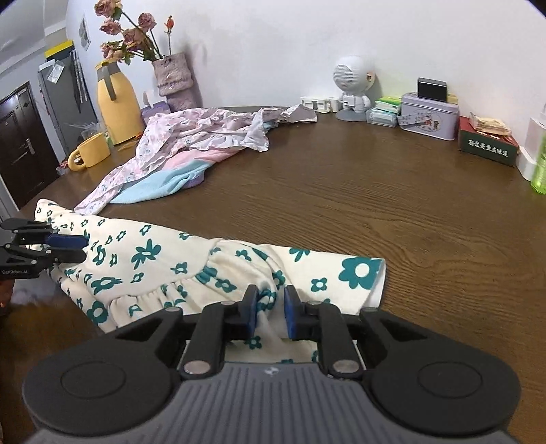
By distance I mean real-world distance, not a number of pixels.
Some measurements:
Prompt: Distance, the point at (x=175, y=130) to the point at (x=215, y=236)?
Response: about 10.9 inches

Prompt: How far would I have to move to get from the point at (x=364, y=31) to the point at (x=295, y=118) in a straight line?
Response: about 9.7 inches

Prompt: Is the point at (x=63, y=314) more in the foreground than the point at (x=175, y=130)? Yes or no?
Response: yes

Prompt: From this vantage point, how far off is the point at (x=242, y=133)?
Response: about 16.3 inches

